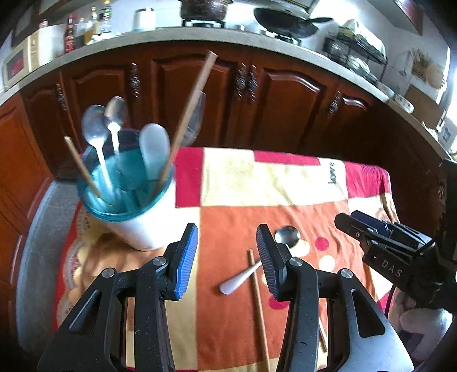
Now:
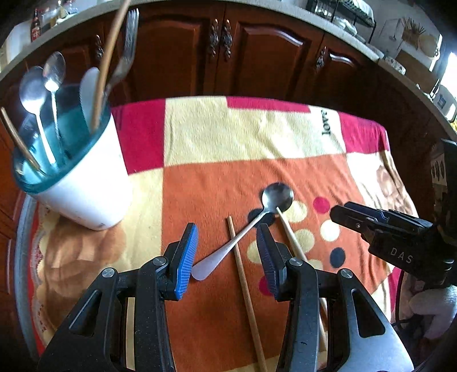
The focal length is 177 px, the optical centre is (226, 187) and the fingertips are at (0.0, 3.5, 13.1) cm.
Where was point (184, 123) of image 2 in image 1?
[218, 171]
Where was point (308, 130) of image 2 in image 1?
[316, 180]
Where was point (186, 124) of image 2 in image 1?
[220, 172]
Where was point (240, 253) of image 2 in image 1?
[257, 277]
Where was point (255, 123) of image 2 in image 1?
[274, 175]
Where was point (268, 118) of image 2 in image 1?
[285, 170]
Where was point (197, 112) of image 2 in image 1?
[230, 163]
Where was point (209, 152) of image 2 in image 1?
[237, 198]
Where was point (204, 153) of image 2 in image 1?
[233, 198]
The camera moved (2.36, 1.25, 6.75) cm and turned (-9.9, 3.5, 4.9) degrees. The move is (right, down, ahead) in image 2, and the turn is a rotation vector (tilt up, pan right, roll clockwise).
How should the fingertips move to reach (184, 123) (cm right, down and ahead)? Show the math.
Match in image 1: (218, 171)
Lens distortion: too large to triangulate
Depth by eye ~ 23.6 cm
Right of the camera ~ -6.0 cm
Down from the camera ~ -9.2 cm
From the fingertips = (right, down, depth) - fingertips = (-6.0, -9.2, 23.6) - (0.0, 3.5, 13.1) = (-6.0, -12.7, 10.5) cm
If I closed now, would that point be between the fingertips? no
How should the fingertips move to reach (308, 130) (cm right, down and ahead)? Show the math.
Match in image 1: (316, 180)
Lens distortion: too large to triangulate
Depth by eye ~ 28.1 cm
Right of the camera ~ 14.7 cm
Down from the camera ~ -10.3 cm
From the fingertips = (right, down, depth) - fingertips = (14.7, -10.3, 28.1) - (0.0, 3.5, 13.1) = (14.7, -13.8, 15.0) cm
If I closed now, would that point be between the fingertips? no
